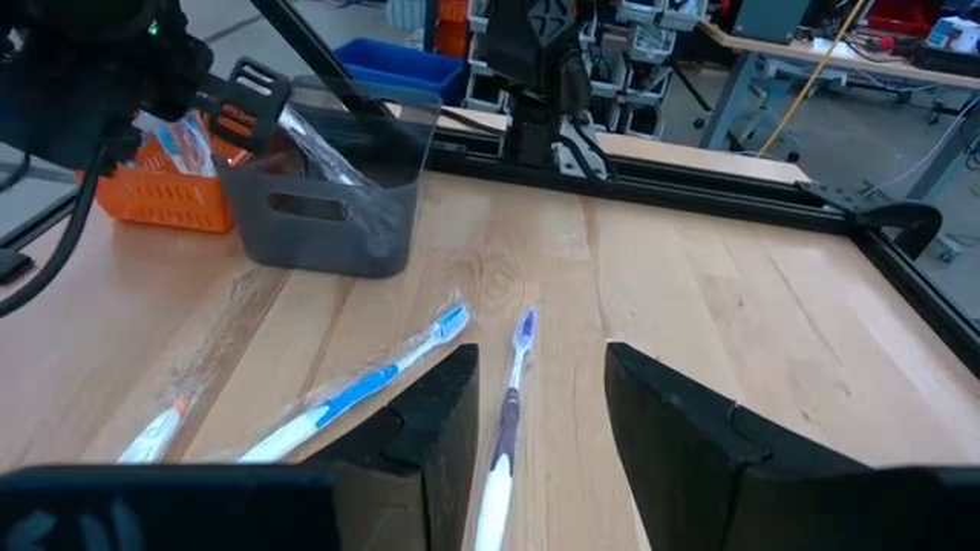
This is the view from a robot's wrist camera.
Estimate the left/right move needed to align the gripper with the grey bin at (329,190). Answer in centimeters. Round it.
12 cm to the left

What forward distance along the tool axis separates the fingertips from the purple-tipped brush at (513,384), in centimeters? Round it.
17 cm

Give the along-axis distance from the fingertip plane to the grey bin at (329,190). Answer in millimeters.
224 mm

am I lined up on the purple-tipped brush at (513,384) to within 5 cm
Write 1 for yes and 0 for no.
0

